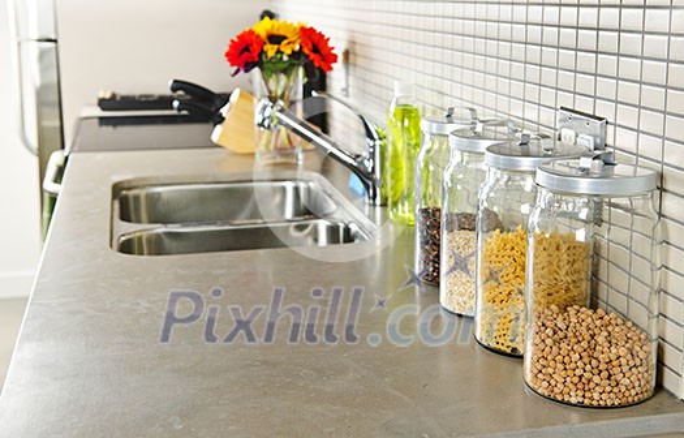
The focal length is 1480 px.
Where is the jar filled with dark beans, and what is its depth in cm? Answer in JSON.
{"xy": [433, 189], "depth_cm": 186.0}
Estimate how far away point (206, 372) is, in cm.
151.5
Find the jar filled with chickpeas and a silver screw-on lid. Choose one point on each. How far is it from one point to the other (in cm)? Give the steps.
Jar filled with chickpeas: pixel (592, 283), depth ≈ 152.0 cm
Silver screw-on lid: pixel (596, 177), depth ≈ 138.9 cm
Difference across the image ≈ 10.6 cm
Depth difference = 152.0 − 138.9 = 13.1 cm
Straight-line distance = √(difference across the image² + depth difference²) = √(10.6² + 13.1²) = 16.9 cm
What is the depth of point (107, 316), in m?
1.687
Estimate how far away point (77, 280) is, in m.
1.825
